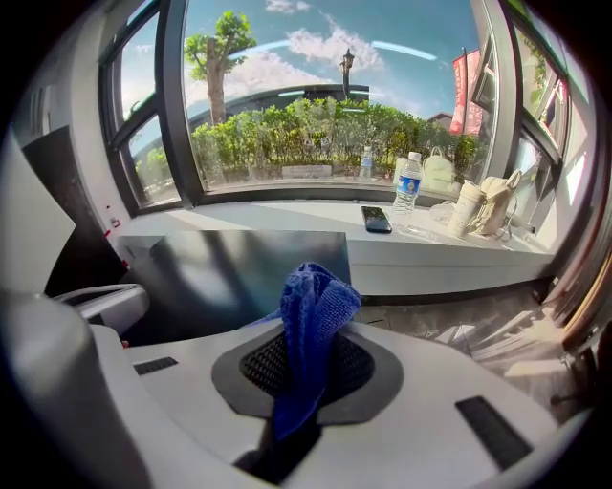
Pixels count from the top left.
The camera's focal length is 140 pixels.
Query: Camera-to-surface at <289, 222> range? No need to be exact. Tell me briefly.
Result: Approximately 47 centimeters.
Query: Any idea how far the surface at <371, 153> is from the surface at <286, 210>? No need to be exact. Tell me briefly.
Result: ~47 centimeters
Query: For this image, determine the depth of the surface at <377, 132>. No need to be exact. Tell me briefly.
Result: That's 50 centimeters.
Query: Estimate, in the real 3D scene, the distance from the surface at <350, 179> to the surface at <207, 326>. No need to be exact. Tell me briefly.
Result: Approximately 73 centimeters.
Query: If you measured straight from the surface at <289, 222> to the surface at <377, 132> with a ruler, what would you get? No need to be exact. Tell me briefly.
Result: 55 centimeters or so.
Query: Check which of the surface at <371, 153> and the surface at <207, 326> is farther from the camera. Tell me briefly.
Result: The surface at <371, 153> lies farther out.
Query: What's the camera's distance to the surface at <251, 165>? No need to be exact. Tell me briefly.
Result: Around 64 centimeters.
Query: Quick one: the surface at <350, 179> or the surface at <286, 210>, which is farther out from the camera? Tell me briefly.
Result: Looks like the surface at <350, 179>.
